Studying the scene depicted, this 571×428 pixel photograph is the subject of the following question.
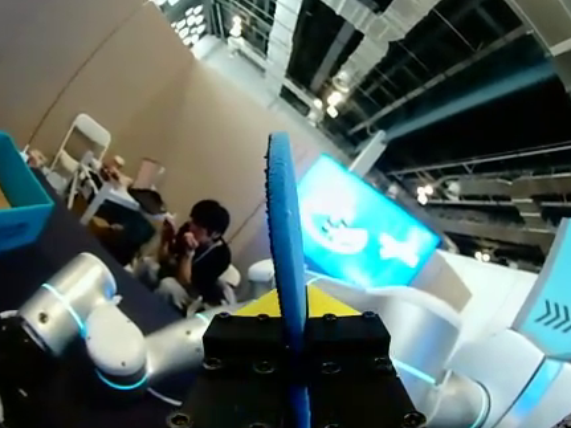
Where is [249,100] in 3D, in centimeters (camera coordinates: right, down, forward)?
(-32.2, -98.8, 229.6)

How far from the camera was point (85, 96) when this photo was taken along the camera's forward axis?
1.788 meters

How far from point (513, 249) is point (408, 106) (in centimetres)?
442.7

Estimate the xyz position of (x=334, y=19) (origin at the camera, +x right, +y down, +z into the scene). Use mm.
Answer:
(937, -3780, 4461)

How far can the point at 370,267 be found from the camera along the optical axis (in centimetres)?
169.6

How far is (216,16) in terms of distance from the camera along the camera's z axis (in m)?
6.070

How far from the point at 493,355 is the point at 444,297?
2203 mm

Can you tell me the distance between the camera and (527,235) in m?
4.628

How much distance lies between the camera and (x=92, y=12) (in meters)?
1.321

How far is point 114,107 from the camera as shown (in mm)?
2062

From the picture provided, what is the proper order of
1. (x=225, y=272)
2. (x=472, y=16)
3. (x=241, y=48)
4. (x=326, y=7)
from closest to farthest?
(x=225, y=272), (x=472, y=16), (x=326, y=7), (x=241, y=48)

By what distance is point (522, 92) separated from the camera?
9.266ft

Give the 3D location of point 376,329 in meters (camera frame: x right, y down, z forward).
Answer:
(0.029, 0.038, 0.083)

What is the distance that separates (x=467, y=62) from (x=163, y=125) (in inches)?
182.62

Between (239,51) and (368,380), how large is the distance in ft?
27.325

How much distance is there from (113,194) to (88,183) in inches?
8.18

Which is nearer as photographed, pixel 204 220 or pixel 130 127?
pixel 204 220

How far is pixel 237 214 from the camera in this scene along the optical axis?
2209 mm

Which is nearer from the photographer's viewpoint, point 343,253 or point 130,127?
point 343,253

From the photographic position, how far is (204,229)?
1.463 meters

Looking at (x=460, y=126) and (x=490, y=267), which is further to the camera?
(x=460, y=126)

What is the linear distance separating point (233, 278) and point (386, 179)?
6.610m

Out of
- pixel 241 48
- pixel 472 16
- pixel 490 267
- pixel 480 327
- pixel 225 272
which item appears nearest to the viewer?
pixel 225 272
